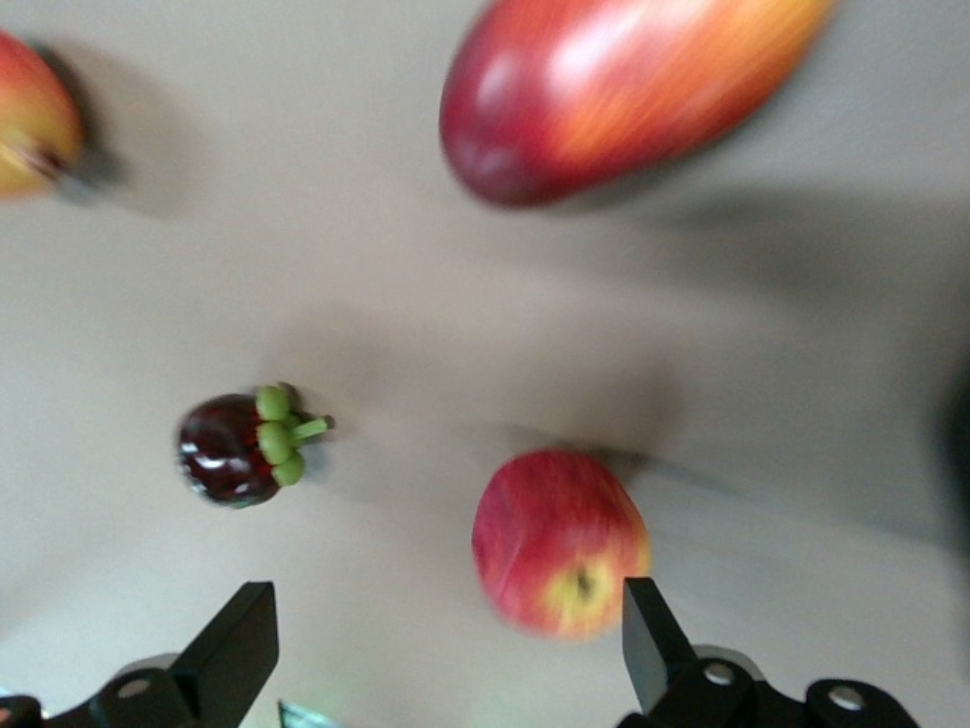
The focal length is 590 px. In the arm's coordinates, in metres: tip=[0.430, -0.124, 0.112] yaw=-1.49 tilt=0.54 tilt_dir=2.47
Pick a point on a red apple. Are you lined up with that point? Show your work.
Red apple: pixel (561, 540)
Spot straight below the gripper: (564, 398)
Offset right in the picture ≈ 0.016 m
Offset up in the picture ≈ -0.023 m
Picture right, in the arm's axes = (cos(yaw), sin(yaw)) = (cos(-1.49), sin(-1.49)) = (0.081, -0.997)
Picture up, in the arm's axes = (-sin(yaw), cos(yaw)) = (0.997, 0.081)
Move = offset right × picture right + offset up × picture up = 0.016 × (0.081, -0.997) + (-0.023) × (0.997, 0.081) = (-0.022, -0.018) m
New position = tip + move = (0.430, -0.124) + (-0.022, -0.018) = (0.408, -0.142) m
Length of the move = √((-0.022)² + (-0.018)²) = 0.028 m
Lined up (within 0.02 m)? 0.028 ≥ 0.02, so no
